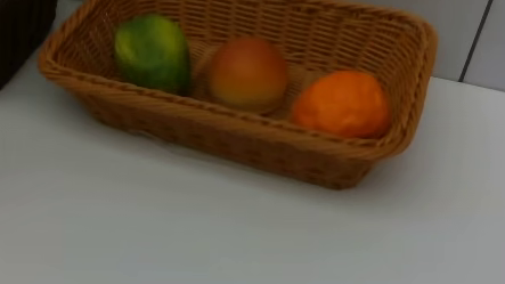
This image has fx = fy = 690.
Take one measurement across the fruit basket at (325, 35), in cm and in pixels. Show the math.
Physical span ~ 28.0 cm
Edge pixels: (63, 26), (421, 113)
Span in the image = sqrt((421 - 63)**2 + (113 - 26)**2) = 368 px
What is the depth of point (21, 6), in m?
0.555
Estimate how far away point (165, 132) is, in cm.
54.4
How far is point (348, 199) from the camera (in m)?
0.530
